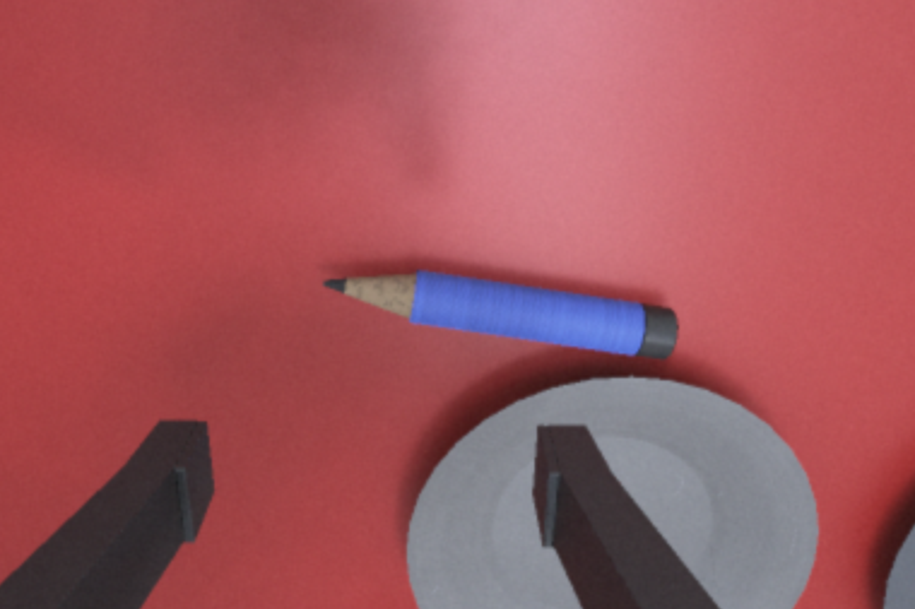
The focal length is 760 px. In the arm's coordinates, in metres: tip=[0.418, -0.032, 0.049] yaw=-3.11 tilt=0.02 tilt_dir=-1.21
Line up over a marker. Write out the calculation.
Marker: at (521, 311)
Spot straight below the gripper: (395, 264)
Error right in the image ≈ 0.043 m
Error up in the image ≈ -0.010 m
Image right, in the arm's axes = (cos(yaw), sin(yaw)) = (cos(-3.11), sin(-3.11)) = (-1.000, -0.032)
Image up, in the arm's axes = (-sin(yaw), cos(yaw)) = (0.032, -1.000)
Move = error right × image right + error up × image up = 0.043 × (-1.000, -0.032) + (-0.010) × (0.032, -1.000) = (-0.043, 0.009) m
Goal = tip + move = (0.418, -0.032) + (-0.043, 0.009) = (0.375, -0.023) m
Length of the move = √((-0.043)² + 0.009²) = 0.044 m
Lined up to begin with (within 0.02 m)? 0.044 ≥ 0.02, so no
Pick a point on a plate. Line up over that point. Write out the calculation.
Plate: at (673, 472)
Spot straight below the gripper: (395, 264)
Error right in the image ≈ 0.107 m
Error up in the image ≈ -0.084 m
Image right, in the arm's axes = (cos(yaw), sin(yaw)) = (cos(-3.11), sin(-3.11)) = (-1.000, -0.032)
Image up, in the arm's axes = (-sin(yaw), cos(yaw)) = (0.032, -1.000)
Move = error right × image right + error up × image up = 0.107 × (-1.000, -0.032) + (-0.084) × (0.032, -1.000) = (-0.110, 0.081) m
Goal = tip + move = (0.418, -0.032) + (-0.110, 0.081) = (0.308, 0.049) m
Length of the move = √((-0.110)² + 0.081²) = 0.137 m
Lined up to begin with (within 0.02 m)? 0.137 ≥ 0.02, so no
